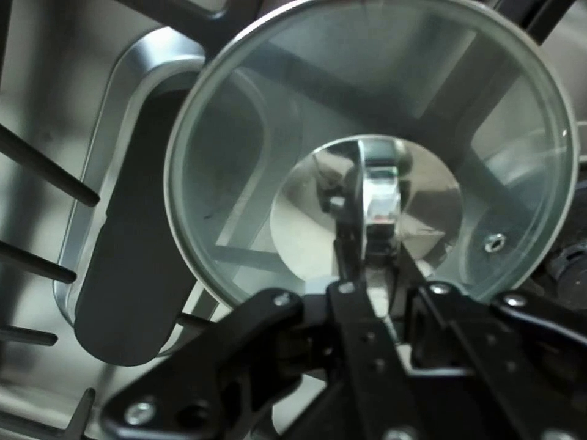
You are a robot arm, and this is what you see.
**Distance of the silver pot lid at column 232, row 152 from the lens (cm)?**
roughly 17.7 cm

**Determine whether the surface at column 408, row 326 or the surface at column 356, row 332 is closer to the camera.**
the surface at column 356, row 332

**Is the surface at column 77, row 296 farther from the camera than the surface at column 378, row 333? (yes/no)**
yes

**Along the viewing direction, how far away is the surface at column 417, row 328 (cm)?**
roughly 13.0 cm

**How much distance separates the camera from the surface at column 354, row 415 (cm)?**
roughly 7.6 cm

**In this image, is the surface at column 172, row 384 over 20 cm away from the camera? (yes/no)**
no

**How far apart, point to point, are the silver pot lid at column 232, row 152 and the surface at column 77, row 296 (cm)?**
roughly 19.9 cm

